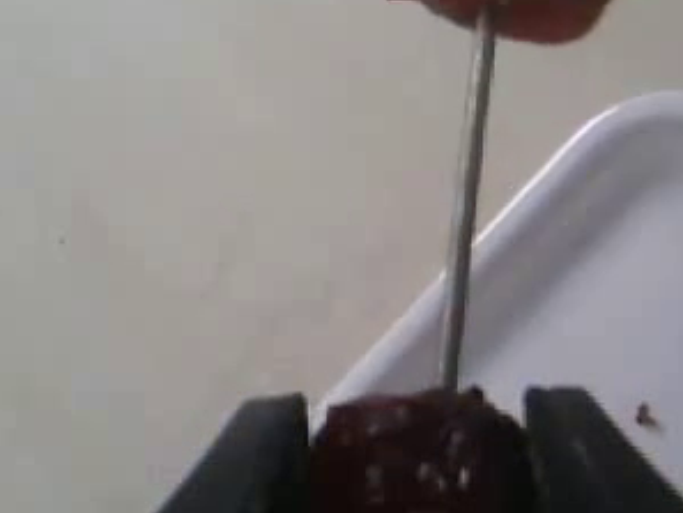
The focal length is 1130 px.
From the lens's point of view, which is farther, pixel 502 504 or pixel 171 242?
pixel 171 242

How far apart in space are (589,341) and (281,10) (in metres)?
0.12

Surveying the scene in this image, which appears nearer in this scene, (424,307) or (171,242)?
(424,307)

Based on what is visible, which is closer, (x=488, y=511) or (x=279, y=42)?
(x=488, y=511)

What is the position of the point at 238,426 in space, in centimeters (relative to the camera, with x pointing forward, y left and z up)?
(11.1, 1.0, -1.6)

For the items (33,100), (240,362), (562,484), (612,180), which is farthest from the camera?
(33,100)

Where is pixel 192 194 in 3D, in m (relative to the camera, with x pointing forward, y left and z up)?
(0.297, 0.039, 0.016)

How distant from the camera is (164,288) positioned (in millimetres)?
297

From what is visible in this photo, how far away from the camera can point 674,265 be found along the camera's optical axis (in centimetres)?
25.0

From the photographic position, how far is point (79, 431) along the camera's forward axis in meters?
0.30

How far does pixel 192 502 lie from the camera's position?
0.10 metres

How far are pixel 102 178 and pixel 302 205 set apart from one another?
0.06 metres

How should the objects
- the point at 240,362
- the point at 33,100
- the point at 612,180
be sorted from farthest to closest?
the point at 33,100
the point at 240,362
the point at 612,180

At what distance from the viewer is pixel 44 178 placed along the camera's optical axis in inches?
12.32

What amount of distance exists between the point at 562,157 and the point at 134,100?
0.12 m

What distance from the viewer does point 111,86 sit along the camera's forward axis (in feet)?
1.01

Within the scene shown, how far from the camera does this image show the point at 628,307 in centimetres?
25.3

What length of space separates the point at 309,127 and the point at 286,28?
27mm

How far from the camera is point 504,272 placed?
26.3cm

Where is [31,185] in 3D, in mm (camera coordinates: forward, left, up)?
(315, 85, 20)

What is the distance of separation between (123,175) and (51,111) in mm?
30

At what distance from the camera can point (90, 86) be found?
12.21 inches

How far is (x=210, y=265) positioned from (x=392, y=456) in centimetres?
18.5
